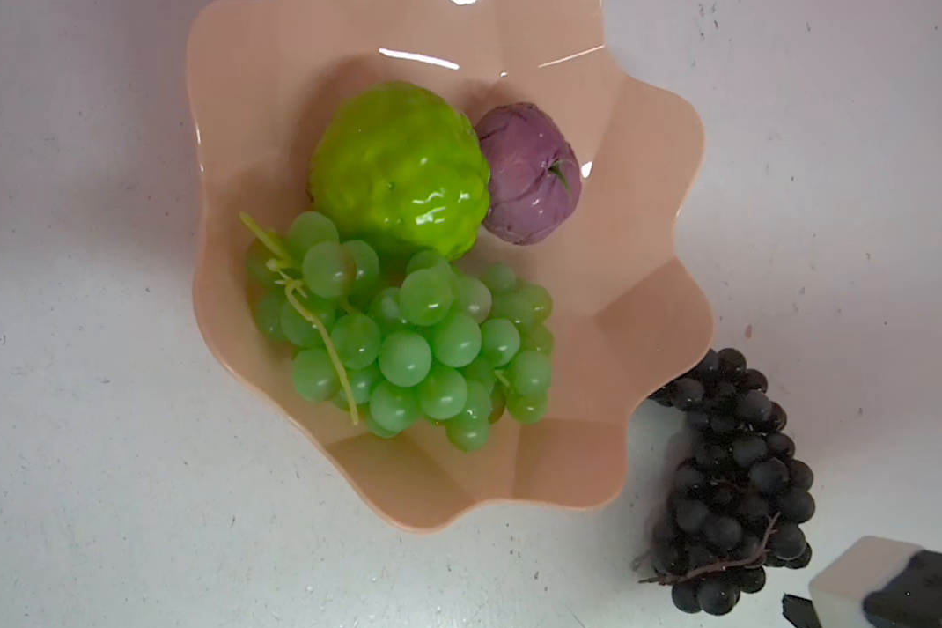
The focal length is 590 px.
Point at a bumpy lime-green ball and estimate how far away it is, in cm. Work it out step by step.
Position in the image: (401, 171)
Opposite edges: (322, 139), (488, 199)
Size in the image = √((488 − 322)² + (199 − 139)²) = 177 px
Real size ≈ 6.9 cm
Depth = focal length × real size / size in the image = 590 × 6.9 / 177 = 23.0 cm
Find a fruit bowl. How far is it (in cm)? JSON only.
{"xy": [483, 27], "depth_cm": 28.3}
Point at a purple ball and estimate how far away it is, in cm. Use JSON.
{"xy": [530, 156], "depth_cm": 26.1}
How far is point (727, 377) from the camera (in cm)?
34.3
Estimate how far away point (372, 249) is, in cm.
23.2
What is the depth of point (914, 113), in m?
0.482
